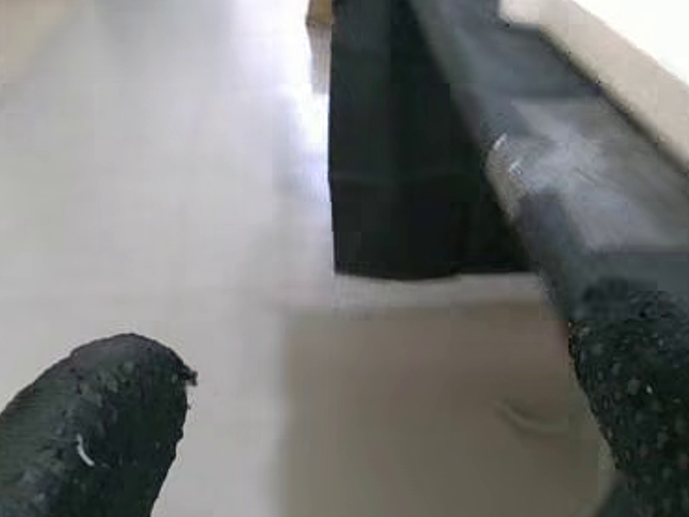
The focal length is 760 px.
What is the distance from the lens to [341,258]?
3.769 ft

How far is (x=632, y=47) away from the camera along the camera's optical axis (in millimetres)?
417

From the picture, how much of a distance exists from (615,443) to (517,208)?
274 mm

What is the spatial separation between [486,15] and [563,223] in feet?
0.97

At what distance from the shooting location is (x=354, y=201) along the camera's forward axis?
3.493ft

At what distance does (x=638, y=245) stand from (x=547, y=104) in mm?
148

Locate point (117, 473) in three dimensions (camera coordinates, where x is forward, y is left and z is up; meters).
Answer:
(0.079, 0.024, -0.023)

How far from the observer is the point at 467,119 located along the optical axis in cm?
45.4

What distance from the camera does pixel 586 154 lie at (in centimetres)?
38.5

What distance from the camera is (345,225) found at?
3.622 ft

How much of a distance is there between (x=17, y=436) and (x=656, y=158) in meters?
0.37

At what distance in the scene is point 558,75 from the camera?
1.562ft

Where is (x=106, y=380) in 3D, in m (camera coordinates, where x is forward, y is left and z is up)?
(0.084, 0.027, -0.014)

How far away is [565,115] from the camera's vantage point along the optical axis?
1.396 feet

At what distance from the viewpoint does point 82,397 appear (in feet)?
0.26

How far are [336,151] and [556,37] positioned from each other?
547 mm

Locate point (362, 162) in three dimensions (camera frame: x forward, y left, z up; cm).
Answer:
(101.4, -2.4, 12.7)
